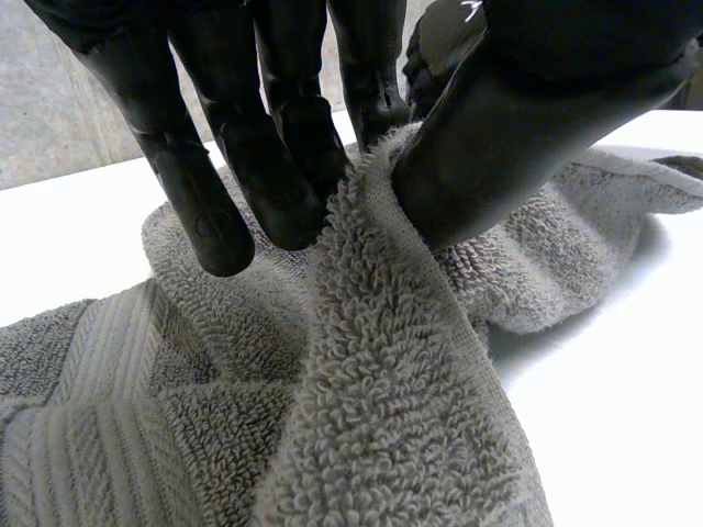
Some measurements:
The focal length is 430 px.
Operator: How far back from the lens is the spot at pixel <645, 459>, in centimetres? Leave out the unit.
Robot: 17.7
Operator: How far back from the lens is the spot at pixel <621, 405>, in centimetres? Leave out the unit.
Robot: 20.0
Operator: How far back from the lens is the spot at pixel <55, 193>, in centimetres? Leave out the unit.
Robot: 54.8
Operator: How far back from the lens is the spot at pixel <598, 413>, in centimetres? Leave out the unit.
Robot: 19.7
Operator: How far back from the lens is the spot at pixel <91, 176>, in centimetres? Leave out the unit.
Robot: 60.6
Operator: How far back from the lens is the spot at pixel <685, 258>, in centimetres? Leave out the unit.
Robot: 29.2
